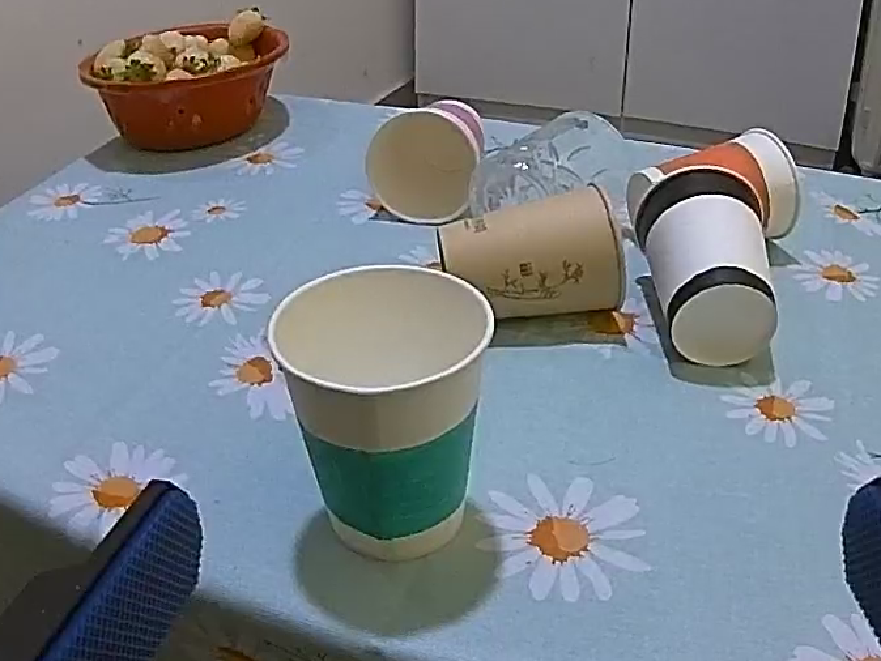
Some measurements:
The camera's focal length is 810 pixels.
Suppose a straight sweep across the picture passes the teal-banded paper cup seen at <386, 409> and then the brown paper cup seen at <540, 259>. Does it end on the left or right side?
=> right
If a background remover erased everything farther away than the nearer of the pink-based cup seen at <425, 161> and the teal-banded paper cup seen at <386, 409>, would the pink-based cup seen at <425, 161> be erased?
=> yes
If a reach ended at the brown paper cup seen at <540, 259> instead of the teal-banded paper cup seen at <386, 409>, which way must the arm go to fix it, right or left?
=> left
